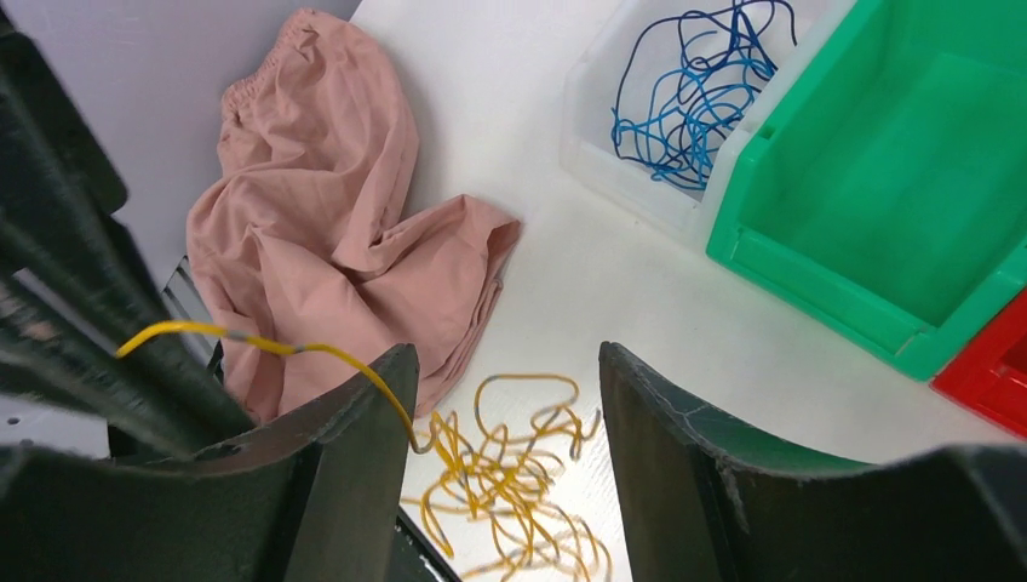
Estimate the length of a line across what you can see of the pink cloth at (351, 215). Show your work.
Real span ≈ 23.1 cm
Edges: (295, 342), (405, 98)
Span in the image = √((405 − 295)² + (342 − 98)²) = 268 px
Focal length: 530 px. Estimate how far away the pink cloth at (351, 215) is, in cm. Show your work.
Depth = focal length × real span / span in the image = 530 × 23.1 / 268 = 45.7 cm
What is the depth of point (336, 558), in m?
0.081
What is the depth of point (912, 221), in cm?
28.0
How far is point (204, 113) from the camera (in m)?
0.571
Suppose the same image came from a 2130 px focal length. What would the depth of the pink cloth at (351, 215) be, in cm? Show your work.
Depth = focal length × real span / span in the image = 2130 × 23.1 / 268 = 183.6 cm
